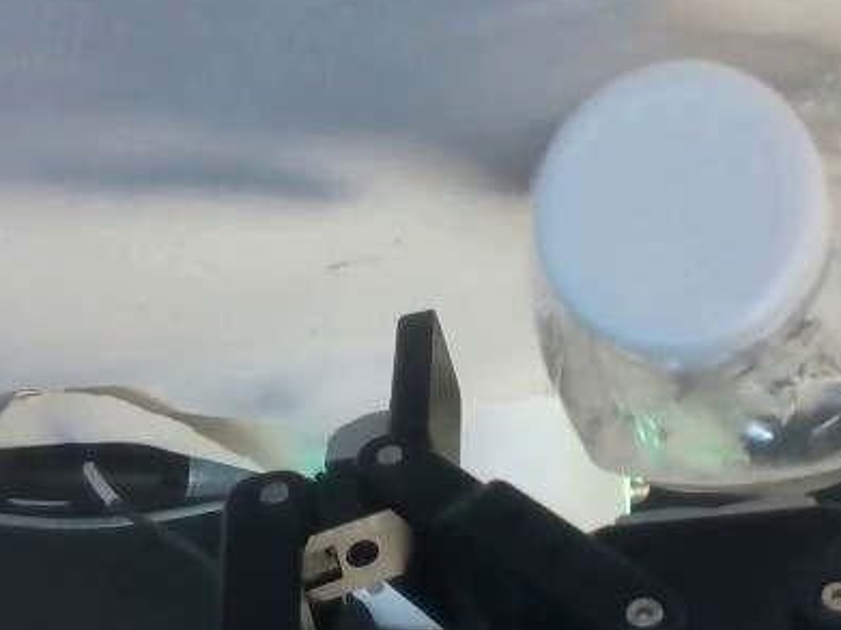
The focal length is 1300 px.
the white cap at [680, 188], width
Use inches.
1.3
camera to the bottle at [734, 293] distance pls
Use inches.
5.6
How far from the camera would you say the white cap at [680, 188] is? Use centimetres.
14.4
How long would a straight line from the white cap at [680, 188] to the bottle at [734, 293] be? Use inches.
0.5
